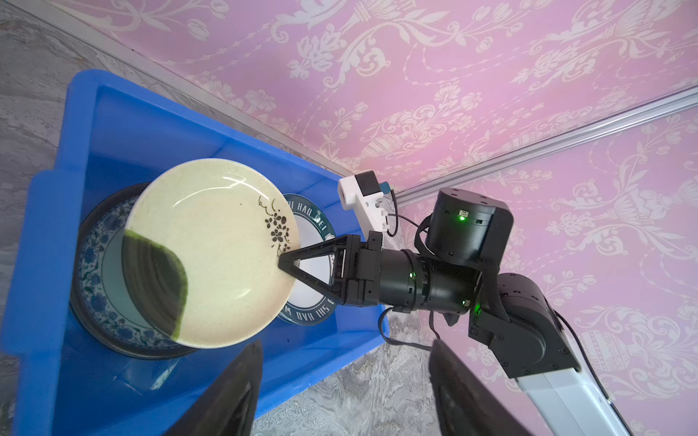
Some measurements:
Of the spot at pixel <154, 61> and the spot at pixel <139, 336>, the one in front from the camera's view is the spot at pixel <139, 336>.
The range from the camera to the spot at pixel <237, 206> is 243 mm.
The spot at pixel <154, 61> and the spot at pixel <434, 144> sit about 552 mm from each other.
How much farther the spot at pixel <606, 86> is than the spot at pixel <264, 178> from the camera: 239 mm.
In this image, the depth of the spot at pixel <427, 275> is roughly 255 mm.
